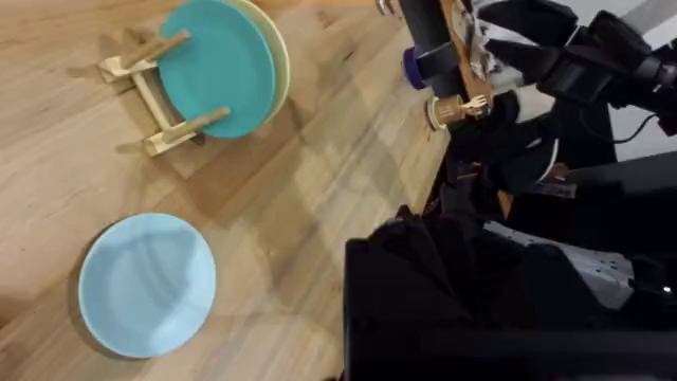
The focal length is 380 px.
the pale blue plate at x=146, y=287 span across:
111 millimetres.
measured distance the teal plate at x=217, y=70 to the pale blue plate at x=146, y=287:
190 millimetres.
